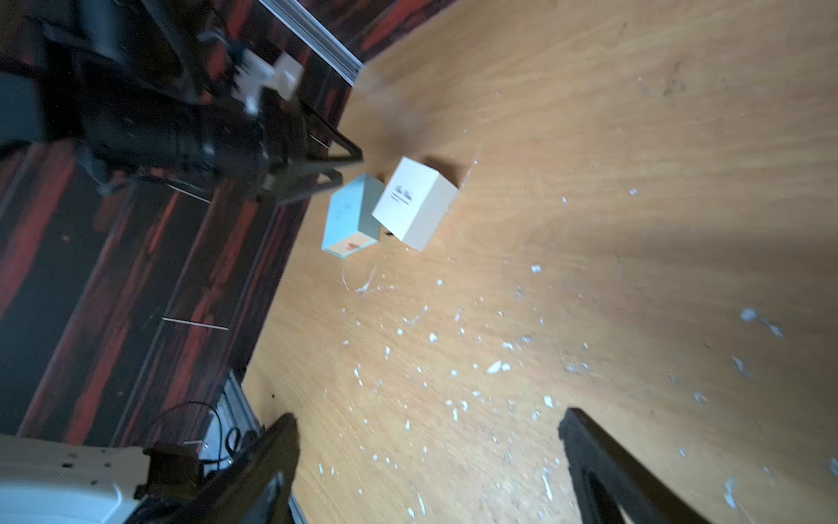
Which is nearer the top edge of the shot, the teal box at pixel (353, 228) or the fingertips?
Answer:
The teal box at pixel (353, 228)
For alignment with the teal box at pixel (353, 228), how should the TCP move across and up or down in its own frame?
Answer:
Left 3.7 inches and down 2.1 inches
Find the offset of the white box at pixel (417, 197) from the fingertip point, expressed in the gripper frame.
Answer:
Left 0.3 inches, up 0.1 inches and forward 9.8 inches
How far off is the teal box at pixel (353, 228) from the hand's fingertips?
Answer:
13.0 inches
